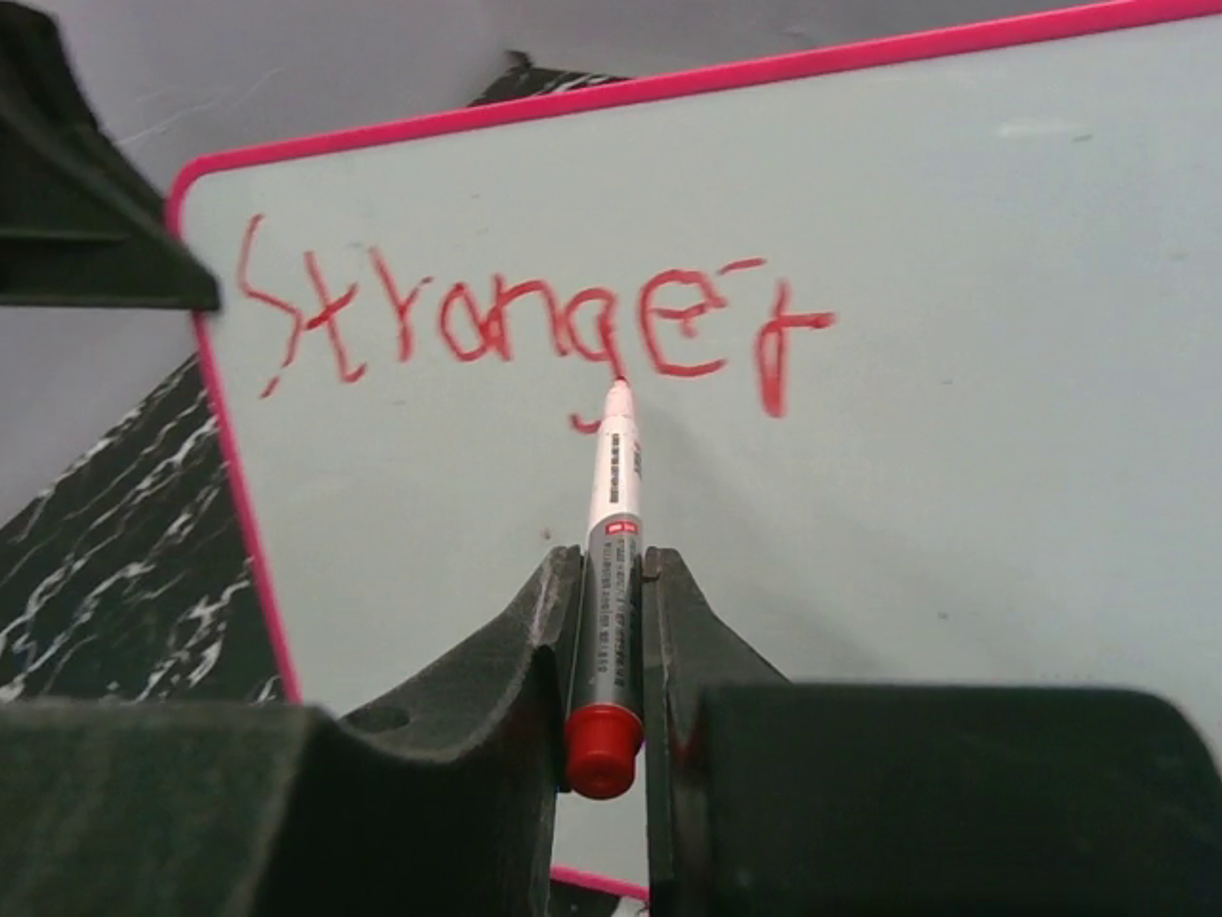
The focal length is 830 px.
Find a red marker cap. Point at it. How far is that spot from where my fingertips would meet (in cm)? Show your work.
Where the fingertips would meet: at (612, 565), depth ≈ 14.9 cm
Red marker cap: at (602, 726), depth ≈ 10.5 cm
Forward = object depth - fingertip depth = 10.5 - 14.9 = -4.4 cm
Right of the fingertips ≈ 0.1 cm
Down from the fingertips ≈ 1.5 cm
Distance = √(forward² + right² + down²) = √((-4.4)² + 0.1² + 1.5²) = 4.6 cm
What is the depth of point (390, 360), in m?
0.280
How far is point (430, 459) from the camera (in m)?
0.286
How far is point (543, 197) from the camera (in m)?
0.242
